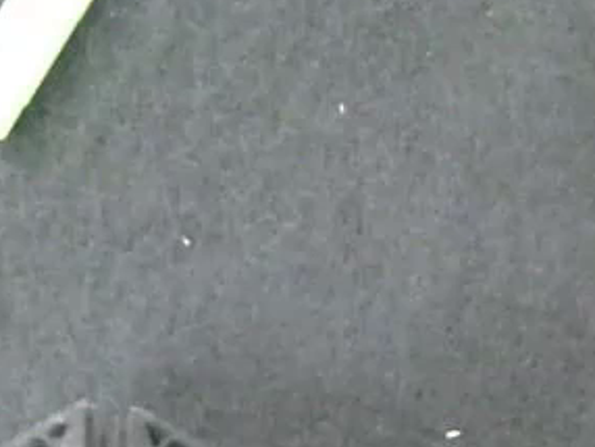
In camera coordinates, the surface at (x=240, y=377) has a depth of 14cm.
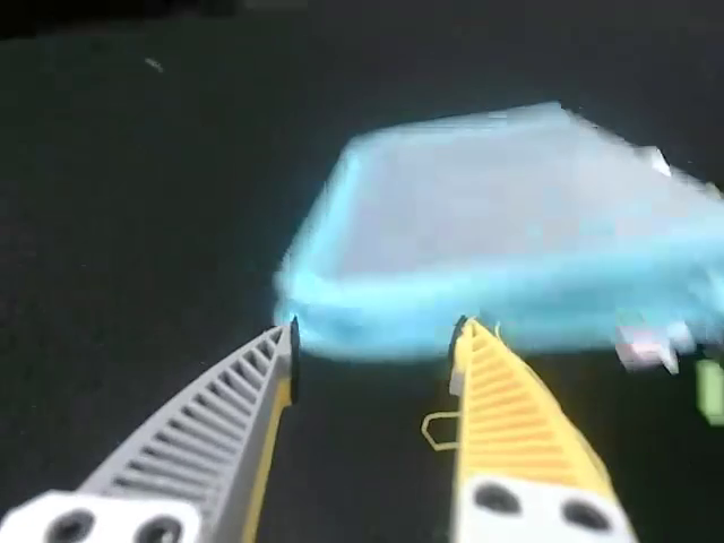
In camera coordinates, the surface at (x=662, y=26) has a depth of 39cm.
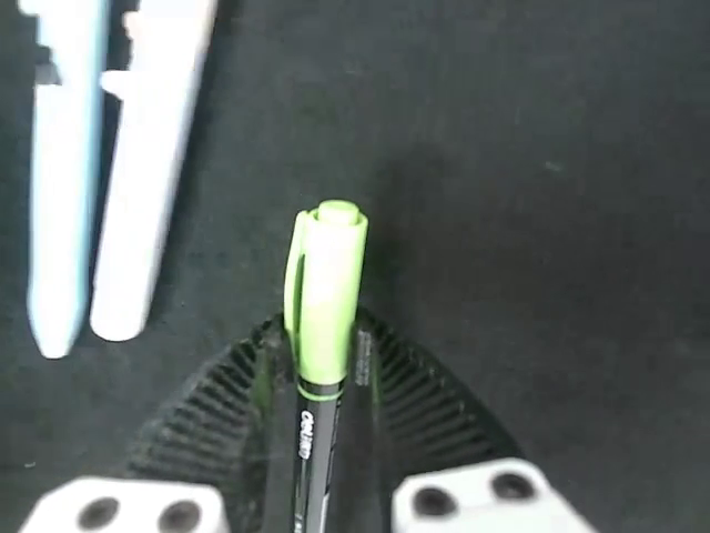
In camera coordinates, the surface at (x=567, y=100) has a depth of 12cm.
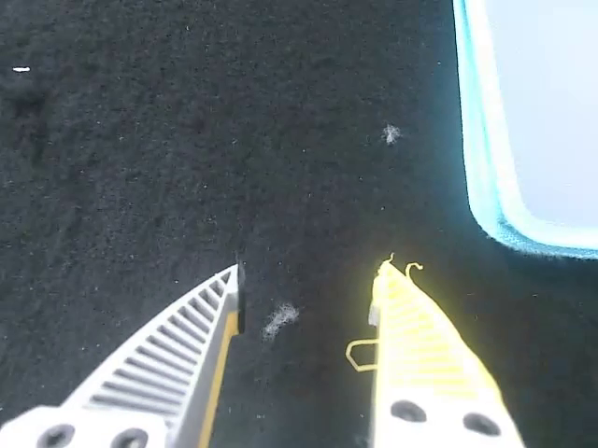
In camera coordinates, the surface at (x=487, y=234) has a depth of 21cm.
